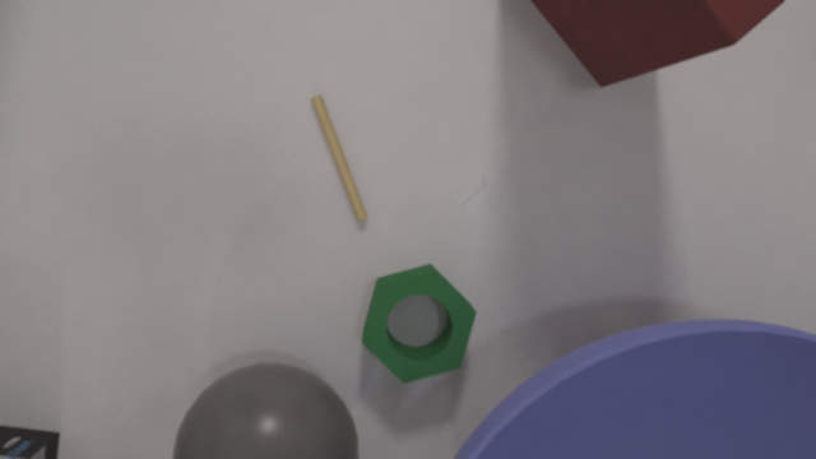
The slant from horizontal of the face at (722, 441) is 1°.
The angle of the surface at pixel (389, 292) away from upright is 90°.
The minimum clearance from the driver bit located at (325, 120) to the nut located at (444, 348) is 24 mm.
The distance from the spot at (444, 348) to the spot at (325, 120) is 98 mm.
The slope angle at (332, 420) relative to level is 65°.
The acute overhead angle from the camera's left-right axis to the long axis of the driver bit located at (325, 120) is 69°.
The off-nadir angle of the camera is 6°.
